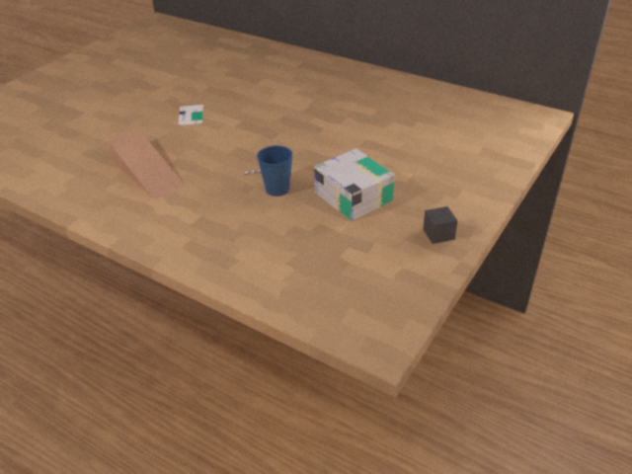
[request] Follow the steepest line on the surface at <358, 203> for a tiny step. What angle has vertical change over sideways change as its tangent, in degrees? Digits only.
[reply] 90
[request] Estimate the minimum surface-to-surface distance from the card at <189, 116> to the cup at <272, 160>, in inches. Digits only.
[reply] 12
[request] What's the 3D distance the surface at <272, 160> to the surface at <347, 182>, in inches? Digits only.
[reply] 7
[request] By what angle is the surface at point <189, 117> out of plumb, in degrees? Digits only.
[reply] 90
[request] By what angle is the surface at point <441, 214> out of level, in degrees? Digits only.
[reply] 0
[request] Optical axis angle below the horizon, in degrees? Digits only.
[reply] 40
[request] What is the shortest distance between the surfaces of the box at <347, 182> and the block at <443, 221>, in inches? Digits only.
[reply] 4
